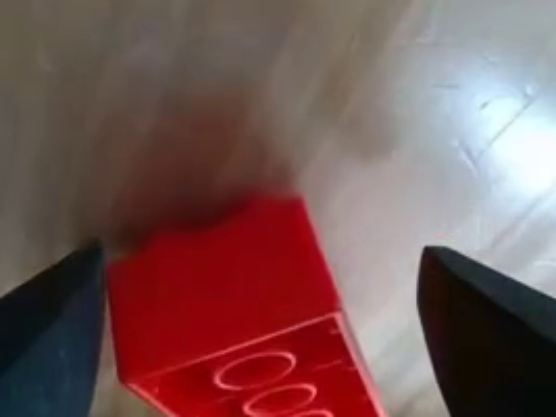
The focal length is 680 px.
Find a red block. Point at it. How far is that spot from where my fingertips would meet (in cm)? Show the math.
Where the fingertips would meet: pixel (268, 275), depth ≈ 10.9 cm
Red block: pixel (240, 357), depth ≈ 10.0 cm
Ahead = object depth − fingertip depth = 10.0 − 10.9 = -0.9 cm
Right of the fingertips ≈ -0.5 cm
Down from the fingertips ≈ 1.1 cm
Total distance = √(ahead² + right² + down²) = √((-0.9)² + (-0.5)² + 1.1²) = 1.5 cm
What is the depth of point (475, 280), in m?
0.091
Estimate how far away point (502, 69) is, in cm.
9.5
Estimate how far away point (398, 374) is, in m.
0.189
